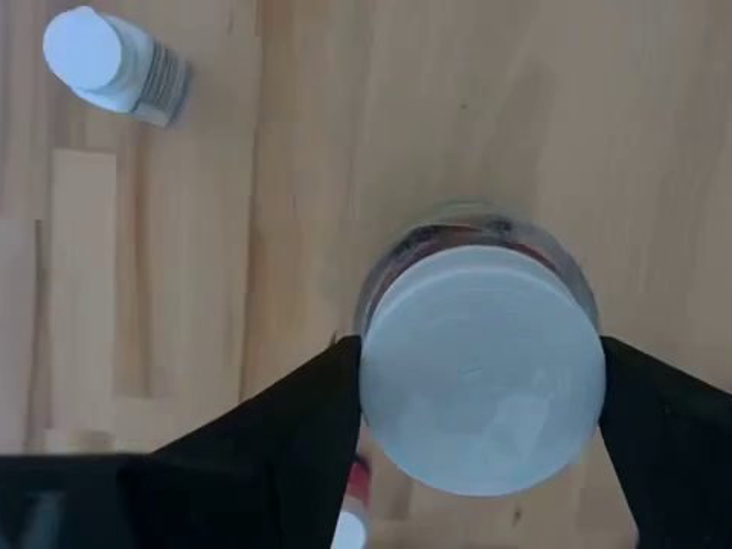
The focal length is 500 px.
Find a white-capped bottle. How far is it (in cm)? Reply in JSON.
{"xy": [479, 383], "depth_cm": 9.4}
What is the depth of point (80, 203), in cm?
34.4
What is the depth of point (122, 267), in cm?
35.4
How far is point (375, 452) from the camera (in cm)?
39.4
